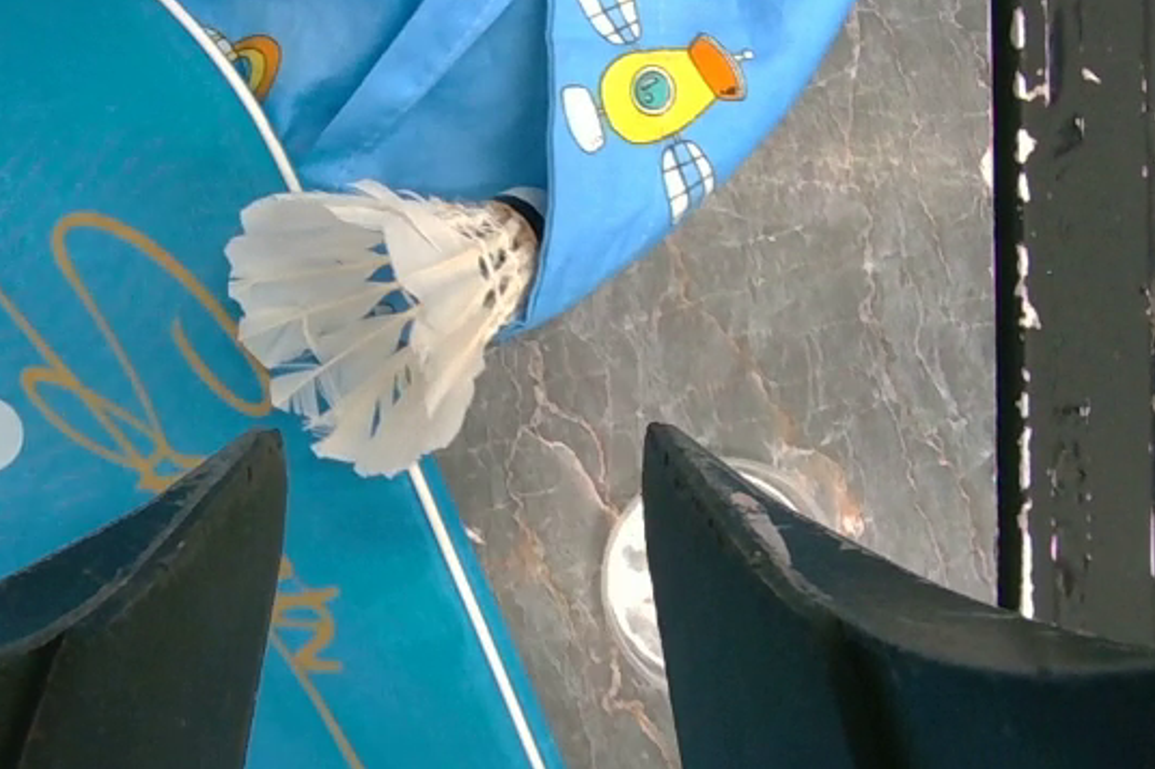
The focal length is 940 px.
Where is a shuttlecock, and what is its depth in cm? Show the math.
Position in the image: (341, 330)
Edges: (372, 475), (387, 189)
Size in pixels = √((387 − 372)² + (475 − 189)²) = 286 px
Real size ≈ 6.3 cm
Distance from the camera = focal length × real size ÷ size in pixels = 940 × 6.3 ÷ 286 = 20.7 cm
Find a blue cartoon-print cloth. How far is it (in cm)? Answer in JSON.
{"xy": [507, 7], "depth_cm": 22.9}
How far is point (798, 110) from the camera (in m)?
0.262
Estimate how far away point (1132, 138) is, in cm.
26.8
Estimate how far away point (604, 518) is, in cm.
25.6
